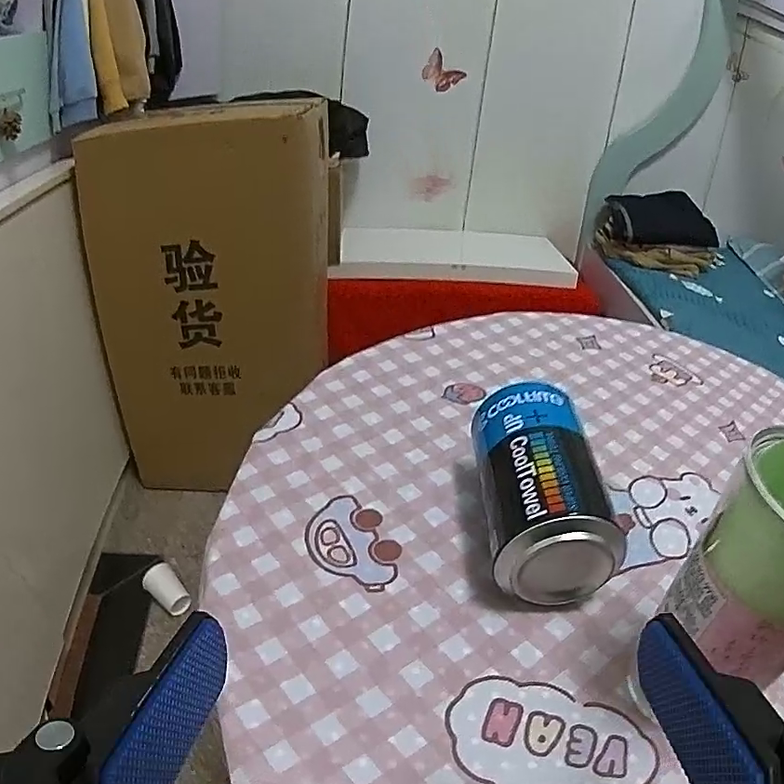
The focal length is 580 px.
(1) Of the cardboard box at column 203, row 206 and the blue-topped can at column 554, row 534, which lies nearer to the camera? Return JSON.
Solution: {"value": "blue-topped can"}
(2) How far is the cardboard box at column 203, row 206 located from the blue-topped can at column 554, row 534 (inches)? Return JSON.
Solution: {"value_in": 35.5}
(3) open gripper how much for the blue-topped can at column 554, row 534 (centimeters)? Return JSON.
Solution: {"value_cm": 5.9}
